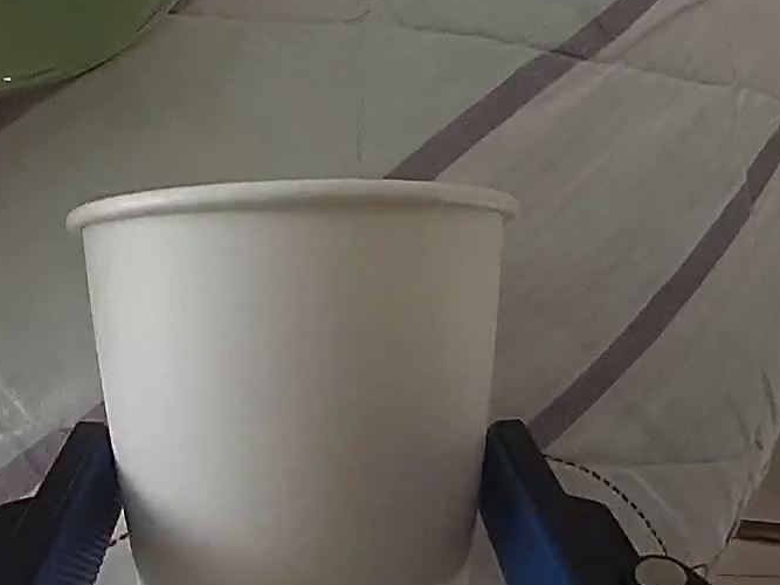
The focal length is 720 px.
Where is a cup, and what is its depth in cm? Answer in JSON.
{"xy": [294, 343], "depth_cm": 8.8}
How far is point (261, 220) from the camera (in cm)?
8.7
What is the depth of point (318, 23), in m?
0.17
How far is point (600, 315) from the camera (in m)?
0.16
